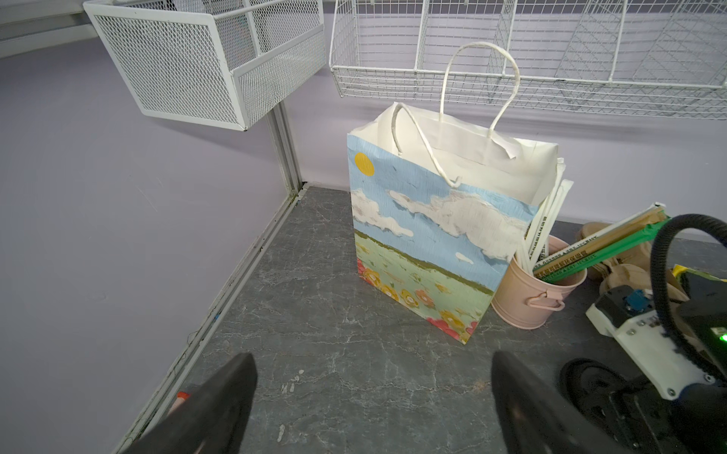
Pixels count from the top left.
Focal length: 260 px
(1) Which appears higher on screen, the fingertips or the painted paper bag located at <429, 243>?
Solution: The painted paper bag located at <429, 243>.
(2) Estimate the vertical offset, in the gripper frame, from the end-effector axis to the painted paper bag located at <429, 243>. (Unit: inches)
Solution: Down 2.8 in.
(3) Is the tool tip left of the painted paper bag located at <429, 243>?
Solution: Yes.
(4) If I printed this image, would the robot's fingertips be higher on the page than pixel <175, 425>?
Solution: Yes.
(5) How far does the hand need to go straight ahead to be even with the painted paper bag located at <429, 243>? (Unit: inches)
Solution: Approximately 8.1 in.
